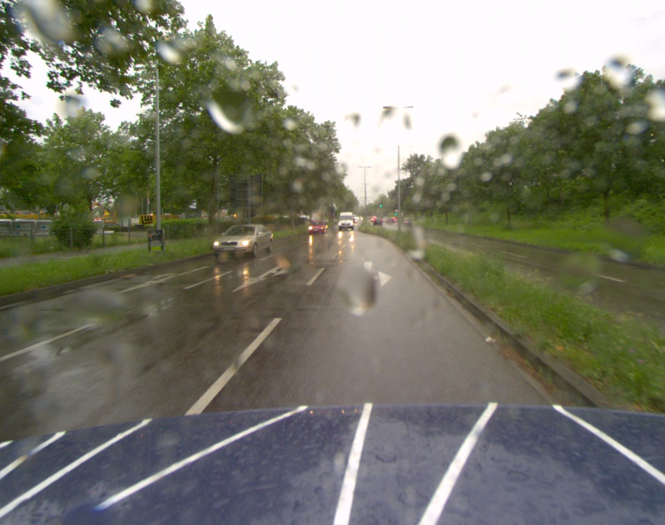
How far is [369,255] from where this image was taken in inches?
645

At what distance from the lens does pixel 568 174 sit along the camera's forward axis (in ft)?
63.0

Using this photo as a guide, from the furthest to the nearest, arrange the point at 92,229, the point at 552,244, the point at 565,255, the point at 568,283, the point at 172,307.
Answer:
the point at 92,229 → the point at 552,244 → the point at 565,255 → the point at 568,283 → the point at 172,307

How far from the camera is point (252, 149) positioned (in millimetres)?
21338

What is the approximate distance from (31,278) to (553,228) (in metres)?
33.4

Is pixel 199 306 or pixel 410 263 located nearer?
pixel 199 306

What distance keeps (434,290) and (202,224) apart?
33.9m

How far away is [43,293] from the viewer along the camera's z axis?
31.0 feet

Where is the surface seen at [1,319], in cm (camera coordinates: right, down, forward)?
(-678, 112, 855)

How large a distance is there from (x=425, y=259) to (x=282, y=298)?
489 centimetres

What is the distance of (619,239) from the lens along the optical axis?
63.3 ft

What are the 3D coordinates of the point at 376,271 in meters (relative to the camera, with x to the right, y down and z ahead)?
(1.43, 0.25, 11.57)

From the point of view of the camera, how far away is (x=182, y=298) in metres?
8.85

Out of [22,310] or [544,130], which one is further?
[544,130]

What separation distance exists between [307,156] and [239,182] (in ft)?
44.1

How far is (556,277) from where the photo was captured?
10162mm

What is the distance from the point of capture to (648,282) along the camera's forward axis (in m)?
12.3

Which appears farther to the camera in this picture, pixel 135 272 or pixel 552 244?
pixel 552 244

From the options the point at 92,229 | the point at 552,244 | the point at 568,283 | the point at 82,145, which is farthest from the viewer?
the point at 82,145

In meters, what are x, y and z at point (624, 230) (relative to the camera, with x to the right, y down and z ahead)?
(18.73, -1.95, 21.79)

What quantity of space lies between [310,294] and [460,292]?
3324 millimetres

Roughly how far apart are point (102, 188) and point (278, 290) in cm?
4283

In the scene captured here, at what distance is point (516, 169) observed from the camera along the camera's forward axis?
30.8 m
